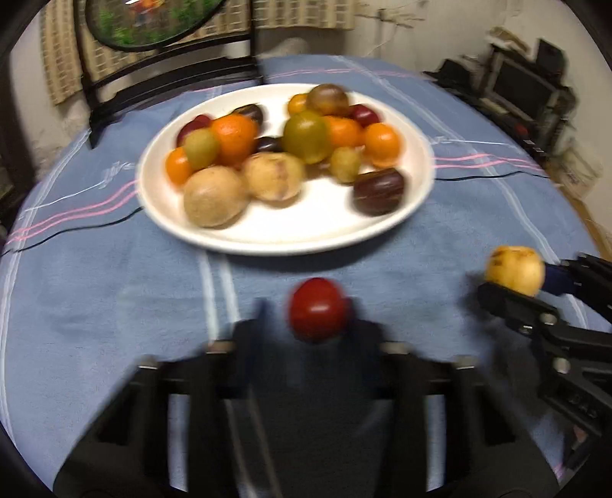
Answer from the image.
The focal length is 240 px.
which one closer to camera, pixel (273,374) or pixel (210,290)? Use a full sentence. Of pixel (273,374) and pixel (210,290), the camera is closer to pixel (273,374).
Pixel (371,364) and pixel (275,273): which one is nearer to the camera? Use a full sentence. Measured from the camera, the closer of pixel (371,364) and pixel (275,273) is pixel (371,364).
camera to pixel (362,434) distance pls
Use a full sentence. In camera coordinates, pixel (362,434) has a depth of 3.4 in.
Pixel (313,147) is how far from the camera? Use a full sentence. From the lens, pixel (313,147) is about 6.1 in away.
